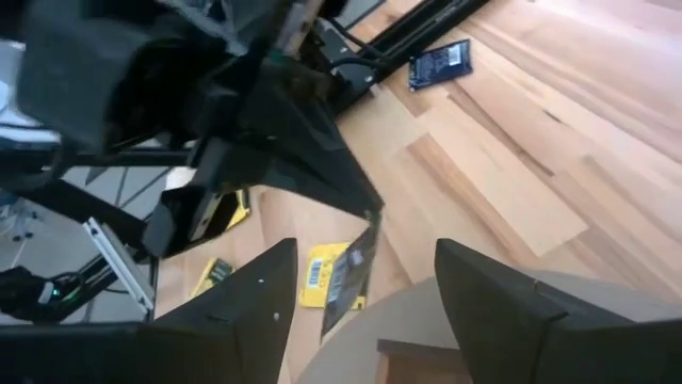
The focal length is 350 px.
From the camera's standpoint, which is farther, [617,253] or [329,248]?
[329,248]

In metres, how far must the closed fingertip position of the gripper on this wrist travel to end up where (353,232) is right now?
0.251

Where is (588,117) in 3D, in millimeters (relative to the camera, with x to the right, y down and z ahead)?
(212, -64, 289)

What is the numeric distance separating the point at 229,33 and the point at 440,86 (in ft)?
1.007

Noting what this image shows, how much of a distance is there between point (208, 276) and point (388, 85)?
0.339 m

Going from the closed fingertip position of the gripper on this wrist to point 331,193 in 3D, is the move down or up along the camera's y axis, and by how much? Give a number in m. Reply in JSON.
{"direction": "up", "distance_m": 0.019}

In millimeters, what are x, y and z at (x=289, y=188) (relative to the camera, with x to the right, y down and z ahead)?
(-23, -3, 166)

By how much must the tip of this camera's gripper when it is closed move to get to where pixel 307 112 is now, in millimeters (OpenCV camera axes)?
(-26, -60, 68)

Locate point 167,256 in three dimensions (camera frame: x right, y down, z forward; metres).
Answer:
(-0.092, 0.034, 0.186)

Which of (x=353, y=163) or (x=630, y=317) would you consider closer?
(x=353, y=163)

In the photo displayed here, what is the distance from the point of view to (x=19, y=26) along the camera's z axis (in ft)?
0.455

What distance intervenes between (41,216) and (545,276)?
5.095m

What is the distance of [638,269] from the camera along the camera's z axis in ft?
0.721

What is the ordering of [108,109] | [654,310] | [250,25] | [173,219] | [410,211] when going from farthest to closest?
[410,211] > [654,310] > [173,219] > [250,25] > [108,109]

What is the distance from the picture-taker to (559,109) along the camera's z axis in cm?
30.8

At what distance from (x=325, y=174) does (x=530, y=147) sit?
0.229 m

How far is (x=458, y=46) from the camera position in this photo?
41.6 centimetres

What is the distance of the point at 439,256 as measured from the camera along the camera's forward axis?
105mm

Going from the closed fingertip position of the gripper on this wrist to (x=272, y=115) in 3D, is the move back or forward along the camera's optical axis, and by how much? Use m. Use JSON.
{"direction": "forward", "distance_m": 0.043}

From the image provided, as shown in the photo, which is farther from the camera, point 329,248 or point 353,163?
point 329,248

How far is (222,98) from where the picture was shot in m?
0.150

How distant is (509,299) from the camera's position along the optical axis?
0.069m

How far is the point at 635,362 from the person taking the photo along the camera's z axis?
0.145ft

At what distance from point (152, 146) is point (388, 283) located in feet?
1.158

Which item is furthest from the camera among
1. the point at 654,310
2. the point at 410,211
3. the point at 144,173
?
the point at 144,173

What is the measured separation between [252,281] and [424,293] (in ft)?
0.777

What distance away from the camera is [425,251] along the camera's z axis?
0.305m
